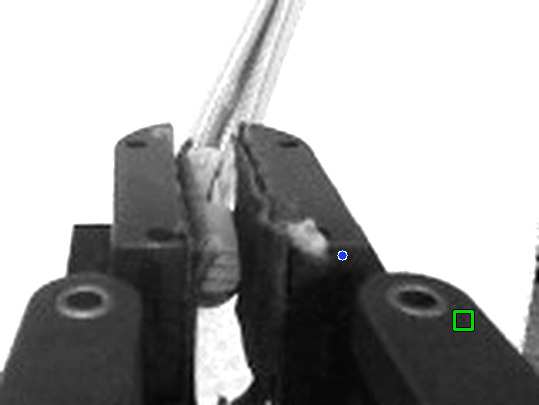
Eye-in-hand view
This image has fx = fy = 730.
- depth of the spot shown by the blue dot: 8 centimeters
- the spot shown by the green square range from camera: 7 centimeters
